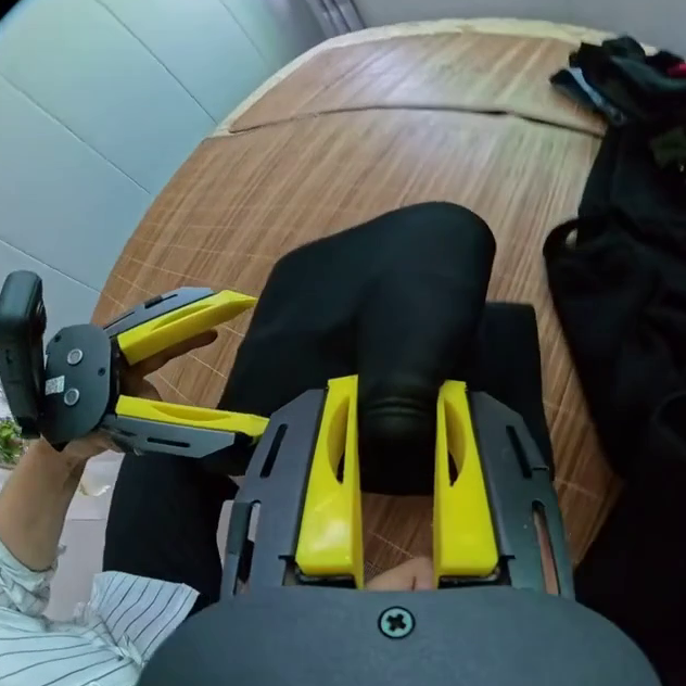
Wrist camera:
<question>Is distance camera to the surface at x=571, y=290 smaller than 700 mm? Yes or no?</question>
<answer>Yes</answer>
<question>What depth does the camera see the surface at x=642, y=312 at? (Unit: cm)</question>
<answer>28.9</answer>
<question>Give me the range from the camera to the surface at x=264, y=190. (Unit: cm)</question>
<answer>83.5</answer>
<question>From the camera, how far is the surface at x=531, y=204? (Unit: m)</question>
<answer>0.453</answer>
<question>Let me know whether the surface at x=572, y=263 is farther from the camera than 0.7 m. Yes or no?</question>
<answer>No</answer>
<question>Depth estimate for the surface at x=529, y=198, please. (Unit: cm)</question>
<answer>45.8</answer>
